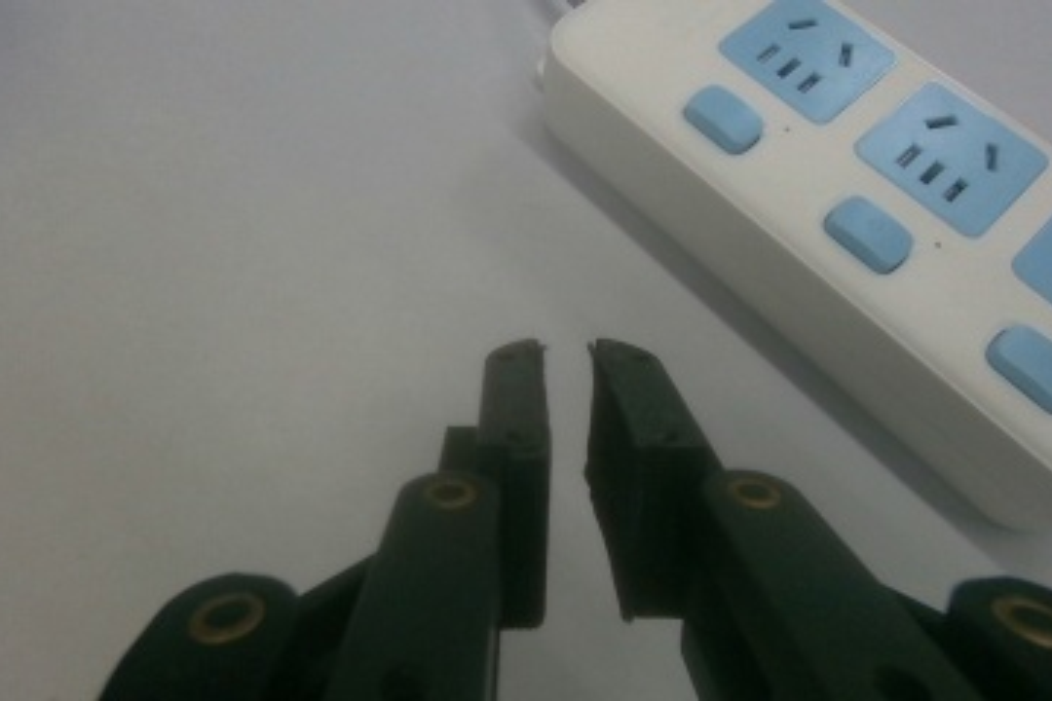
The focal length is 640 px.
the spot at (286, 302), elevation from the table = 0 millimeters
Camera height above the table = 148 millimeters
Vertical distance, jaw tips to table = 41 millimeters
